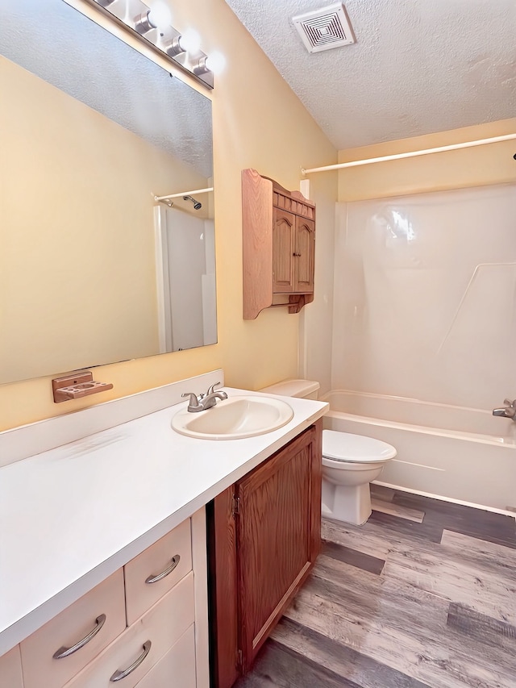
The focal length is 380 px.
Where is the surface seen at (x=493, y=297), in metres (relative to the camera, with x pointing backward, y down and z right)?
(-2.64, -0.32, 1.63)

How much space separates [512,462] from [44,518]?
7.92 ft

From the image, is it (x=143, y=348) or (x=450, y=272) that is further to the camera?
(x=450, y=272)

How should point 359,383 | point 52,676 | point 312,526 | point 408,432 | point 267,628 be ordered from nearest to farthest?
point 52,676 < point 267,628 < point 312,526 < point 408,432 < point 359,383

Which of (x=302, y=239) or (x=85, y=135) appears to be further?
(x=302, y=239)

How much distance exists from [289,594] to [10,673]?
3.60 ft

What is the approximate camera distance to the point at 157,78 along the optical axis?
4.70 feet

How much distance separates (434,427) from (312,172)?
1.99 meters

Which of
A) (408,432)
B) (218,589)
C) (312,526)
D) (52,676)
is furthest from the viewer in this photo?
(408,432)

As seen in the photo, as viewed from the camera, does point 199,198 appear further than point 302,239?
No

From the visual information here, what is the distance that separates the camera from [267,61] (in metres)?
2.03

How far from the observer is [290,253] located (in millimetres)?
2053

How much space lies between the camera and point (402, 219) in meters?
2.91

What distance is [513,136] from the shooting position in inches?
74.0

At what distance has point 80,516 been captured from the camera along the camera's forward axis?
77 centimetres

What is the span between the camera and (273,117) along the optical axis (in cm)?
211

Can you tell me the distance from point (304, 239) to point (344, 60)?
923mm

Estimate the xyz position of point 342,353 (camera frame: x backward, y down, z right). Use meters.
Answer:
(-3.25, 0.08, 0.72)

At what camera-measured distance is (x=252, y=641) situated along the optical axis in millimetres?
1200

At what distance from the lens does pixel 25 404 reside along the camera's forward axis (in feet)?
3.47

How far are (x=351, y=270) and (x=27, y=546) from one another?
115 inches

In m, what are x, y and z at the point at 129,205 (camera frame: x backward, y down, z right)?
(-1.33, -0.48, -0.45)

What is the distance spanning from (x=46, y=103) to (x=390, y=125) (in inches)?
90.1
